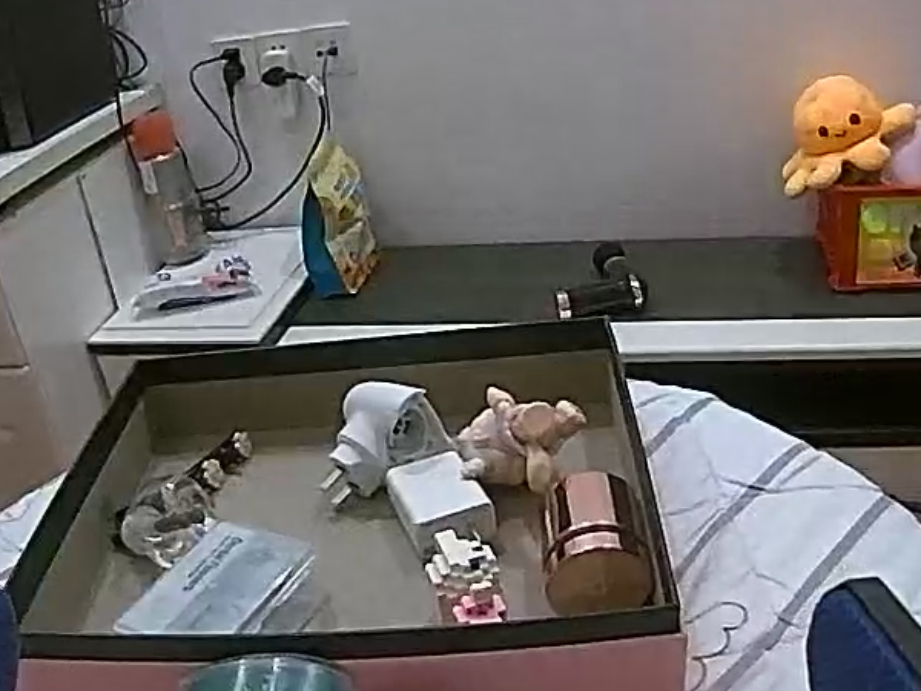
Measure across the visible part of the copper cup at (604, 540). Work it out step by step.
Physical size ≈ 4.1 cm
Endpoints: (544, 547), (643, 536)
Apparent size = √((643 - 544)² + (547 - 536)²) = 100 px
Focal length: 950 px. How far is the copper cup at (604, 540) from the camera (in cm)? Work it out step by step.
Distance = focal length · physical size / apparent size = 950 · 4.1 / 100 = 38.9 cm
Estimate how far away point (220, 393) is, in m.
0.555
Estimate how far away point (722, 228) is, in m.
1.479
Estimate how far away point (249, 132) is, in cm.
160.0
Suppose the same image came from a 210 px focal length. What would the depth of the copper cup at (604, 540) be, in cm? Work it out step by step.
Distance = focal length · physical size / apparent size = 210 · 4.1 / 100 = 8.6 cm
